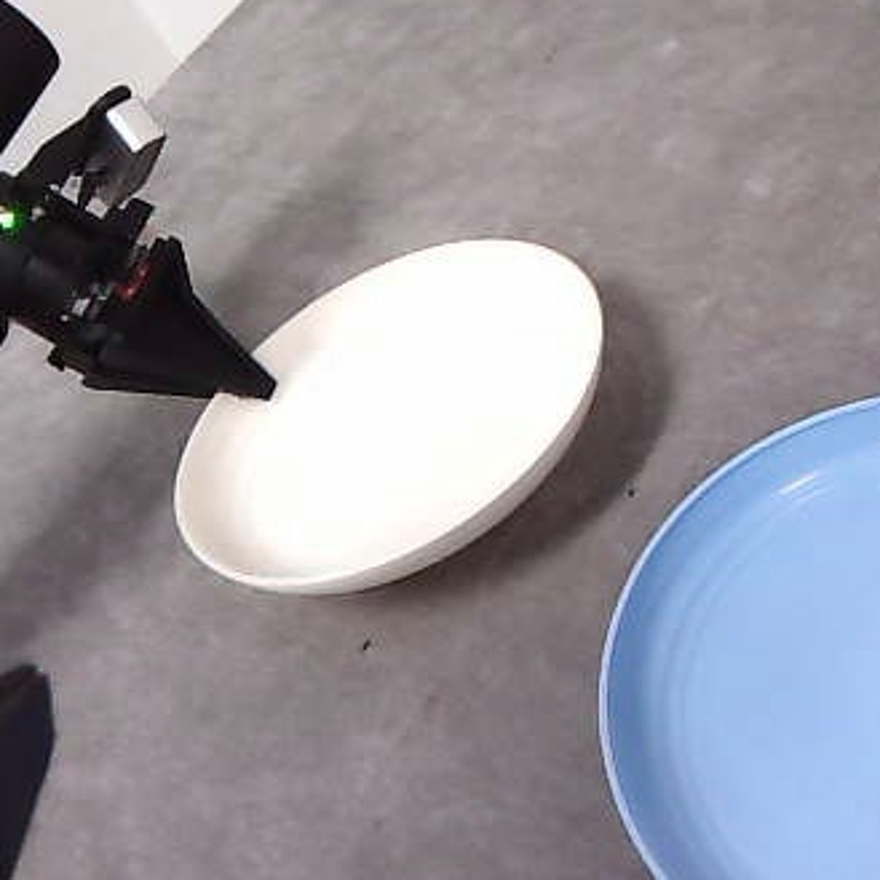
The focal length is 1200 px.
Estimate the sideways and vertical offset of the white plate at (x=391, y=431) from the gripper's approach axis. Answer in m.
0.044 m to the left, 0.128 m down

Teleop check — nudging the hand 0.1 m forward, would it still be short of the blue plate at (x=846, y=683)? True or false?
true

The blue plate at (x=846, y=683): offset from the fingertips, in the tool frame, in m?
0.110 m to the right, 0.144 m down, 0.217 m forward

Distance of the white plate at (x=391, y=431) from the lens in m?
~0.530 m

